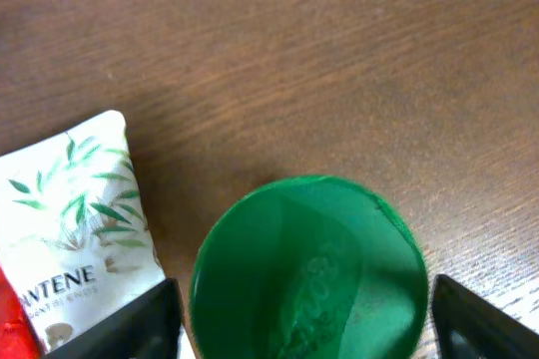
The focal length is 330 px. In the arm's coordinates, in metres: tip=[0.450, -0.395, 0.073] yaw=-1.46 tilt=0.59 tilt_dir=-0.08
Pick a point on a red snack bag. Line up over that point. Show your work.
Red snack bag: at (11, 339)
Spot straight below the gripper: (305, 294)
Gap right in the image ≈ -0.119 m
Gap up in the image ≈ -0.030 m
Image right, in the arm's axes = (cos(yaw), sin(yaw)) = (cos(-1.46), sin(-1.46)) = (0.111, -0.994)
Image up, in the arm's axes = (-sin(yaw), cos(yaw)) = (0.994, 0.111)
Move = gap right * image right + gap up * image up = -0.119 * (0.111, -0.994) + (-0.030) * (0.994, 0.111) = (-0.043, 0.115) m
Goal = tip + move = (0.450, -0.395) + (-0.043, 0.115) = (0.407, -0.280) m
Distance to move = sqrt((-0.043)^2 + 0.115^2) = 0.123 m
Already lined up (within 0.02 m)? 0.123 >= 0.02, so no
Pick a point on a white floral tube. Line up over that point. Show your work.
White floral tube: at (71, 239)
Spot straight below the gripper: (305, 294)
Gap right in the image ≈ -0.086 m
Gap up in the image ≈ 0.014 m
Image right, in the arm's axes = (cos(yaw), sin(yaw)) = (cos(-1.46), sin(-1.46)) = (0.111, -0.994)
Image up, in the arm's axes = (-sin(yaw), cos(yaw)) = (0.994, 0.111)
Move = gap right * image right + gap up * image up = -0.086 * (0.111, -0.994) + 0.014 * (0.994, 0.111) = (0.004, 0.087) m
Goal = tip + move = (0.450, -0.395) + (0.004, 0.087) = (0.454, -0.308) m
Distance to move = sqrt(0.004^2 + 0.087^2) = 0.087 m
Already lined up (within 0.02 m)? 0.087 >= 0.02, so no
